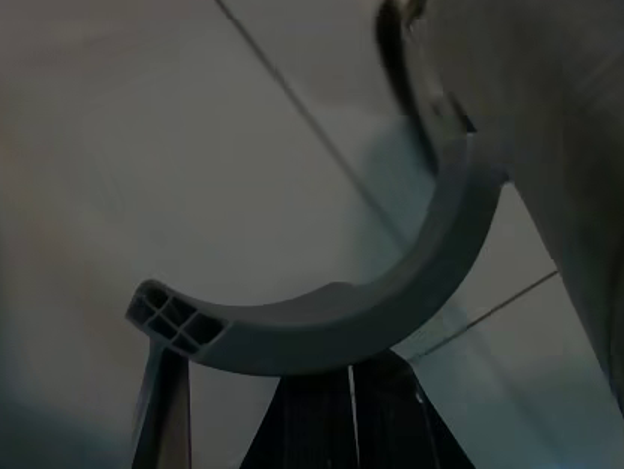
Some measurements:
Nearer to camera: the spot at pixel (238, 50), or the curved grey bracket at (320, 316)? the curved grey bracket at (320, 316)
Nearer to camera: the spot at pixel (485, 298), or the spot at pixel (463, 147)? the spot at pixel (463, 147)
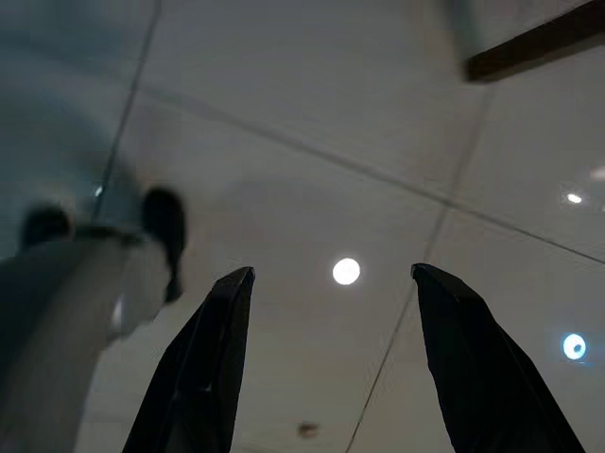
Nearer to camera: the spot at pixel (142, 71), or the spot at pixel (513, 427)? the spot at pixel (513, 427)
Nearer to camera: the spot at pixel (157, 47), or the spot at pixel (387, 315)? the spot at pixel (157, 47)
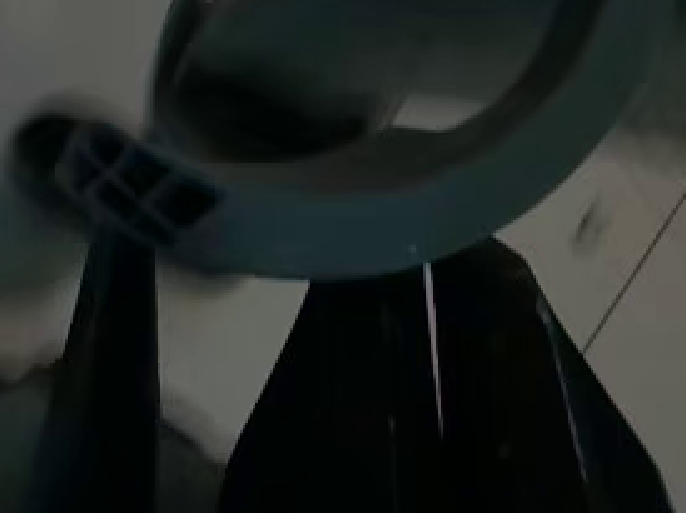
Nearer to camera: the spot at pixel (587, 113), or the spot at pixel (669, 248)? the spot at pixel (587, 113)
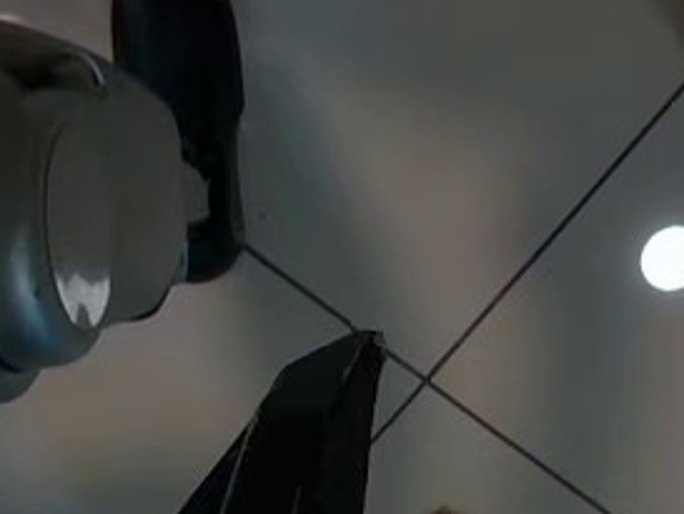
Nearer to camera: the spot at pixel (622, 224), or the spot at pixel (314, 384)? the spot at pixel (314, 384)
